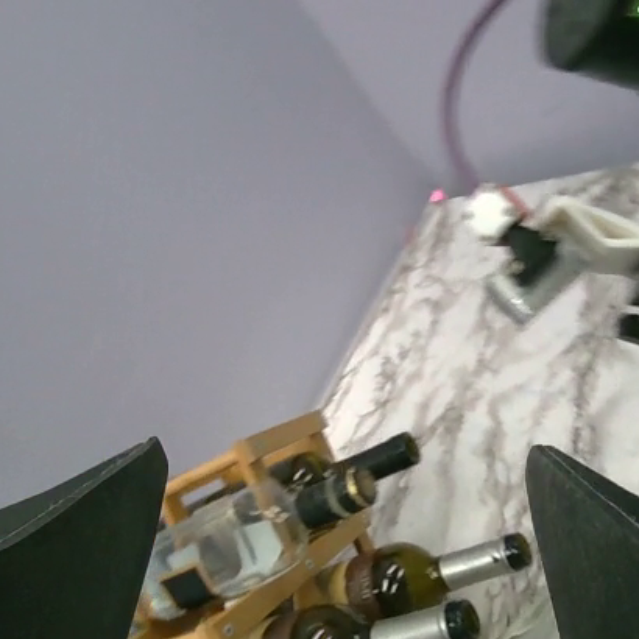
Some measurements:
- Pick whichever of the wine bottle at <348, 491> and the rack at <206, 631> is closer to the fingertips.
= wine bottle
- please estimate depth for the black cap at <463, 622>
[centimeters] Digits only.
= 37.7
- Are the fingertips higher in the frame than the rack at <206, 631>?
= yes
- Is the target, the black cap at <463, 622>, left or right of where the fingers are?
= right
